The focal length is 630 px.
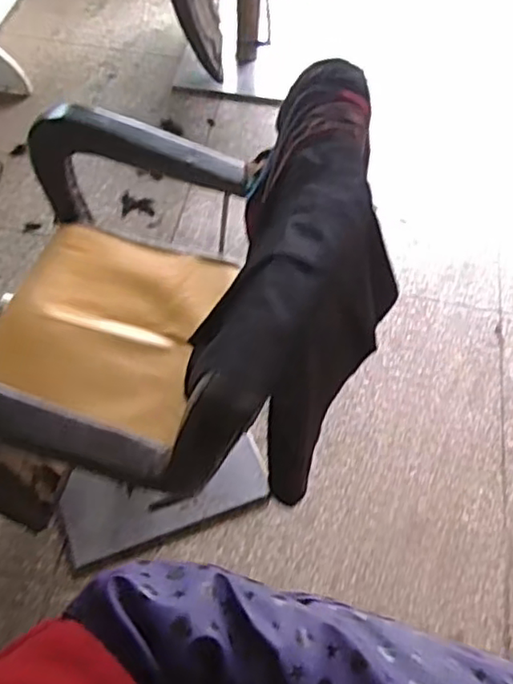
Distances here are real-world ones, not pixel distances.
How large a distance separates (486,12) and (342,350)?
2248 millimetres

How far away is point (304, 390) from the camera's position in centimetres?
74.2

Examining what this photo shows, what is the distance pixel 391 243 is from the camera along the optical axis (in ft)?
5.851

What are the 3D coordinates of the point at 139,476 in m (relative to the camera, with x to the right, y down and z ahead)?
(-0.149, 0.171, 0.804)

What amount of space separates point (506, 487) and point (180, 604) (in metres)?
1.325

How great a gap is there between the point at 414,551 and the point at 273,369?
90.1cm

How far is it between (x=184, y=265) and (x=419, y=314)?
2.482 feet

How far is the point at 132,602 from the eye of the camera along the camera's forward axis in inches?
11.44

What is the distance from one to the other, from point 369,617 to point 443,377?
1.331 meters

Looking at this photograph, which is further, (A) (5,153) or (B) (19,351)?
(A) (5,153)

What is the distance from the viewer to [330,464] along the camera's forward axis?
1.463 metres

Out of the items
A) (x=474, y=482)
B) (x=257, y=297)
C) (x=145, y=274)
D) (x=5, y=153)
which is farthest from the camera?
(x=5, y=153)

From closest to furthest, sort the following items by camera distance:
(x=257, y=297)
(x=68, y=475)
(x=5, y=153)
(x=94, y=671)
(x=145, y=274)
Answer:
1. (x=94, y=671)
2. (x=257, y=297)
3. (x=145, y=274)
4. (x=68, y=475)
5. (x=5, y=153)

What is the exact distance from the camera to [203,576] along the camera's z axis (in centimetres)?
30.7

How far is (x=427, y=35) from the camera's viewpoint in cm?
230.8

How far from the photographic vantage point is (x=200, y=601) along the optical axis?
0.964 ft

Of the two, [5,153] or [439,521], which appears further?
[5,153]

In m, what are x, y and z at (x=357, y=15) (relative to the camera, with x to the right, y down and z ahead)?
(0.364, -1.179, 2.259)

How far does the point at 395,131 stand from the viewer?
6.311 feet

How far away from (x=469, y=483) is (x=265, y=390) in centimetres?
98.6

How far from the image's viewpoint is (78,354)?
103.6 centimetres

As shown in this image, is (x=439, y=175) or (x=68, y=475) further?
(x=439, y=175)

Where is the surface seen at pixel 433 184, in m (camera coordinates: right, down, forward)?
(0.528, -0.469, 1.871)
